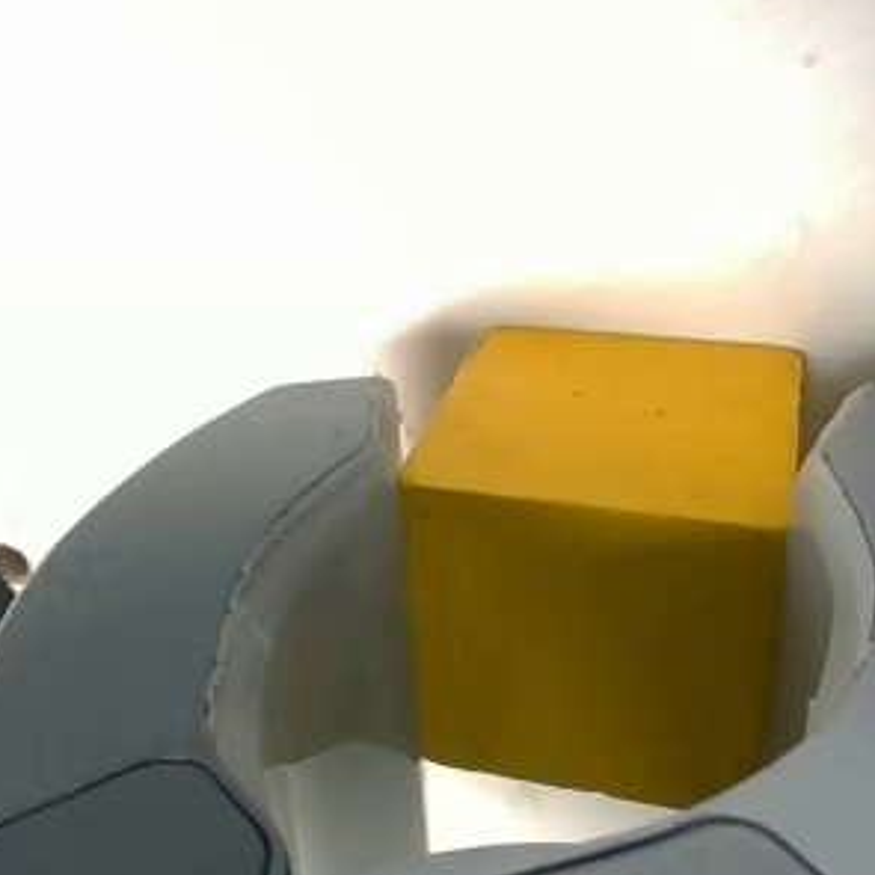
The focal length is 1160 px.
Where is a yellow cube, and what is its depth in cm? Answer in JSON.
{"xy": [600, 585], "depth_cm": 11.3}
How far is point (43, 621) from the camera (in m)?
0.088
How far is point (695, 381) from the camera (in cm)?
13.3
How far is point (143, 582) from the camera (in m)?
0.090
